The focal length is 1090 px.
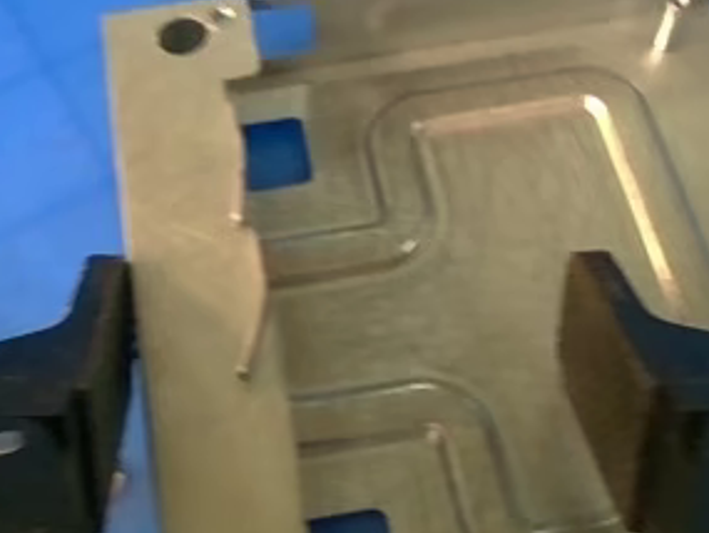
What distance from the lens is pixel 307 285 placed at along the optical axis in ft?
0.67

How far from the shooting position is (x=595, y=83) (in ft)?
0.75

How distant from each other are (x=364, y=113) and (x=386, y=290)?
4.1cm

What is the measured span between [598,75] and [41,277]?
0.12 meters

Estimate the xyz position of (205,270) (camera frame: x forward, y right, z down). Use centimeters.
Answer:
(17.0, -2.4, 0.1)

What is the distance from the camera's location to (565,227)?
0.693 ft

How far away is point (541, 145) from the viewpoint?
22.1 centimetres

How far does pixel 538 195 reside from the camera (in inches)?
8.44

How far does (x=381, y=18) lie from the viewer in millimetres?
219

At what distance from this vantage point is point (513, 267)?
20.6cm

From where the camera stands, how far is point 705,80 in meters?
0.23

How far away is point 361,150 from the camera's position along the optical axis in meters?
0.22

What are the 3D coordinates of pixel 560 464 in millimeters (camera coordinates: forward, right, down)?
(188, 35, 34)

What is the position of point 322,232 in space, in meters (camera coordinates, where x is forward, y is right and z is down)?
(0.208, -0.007, -0.006)
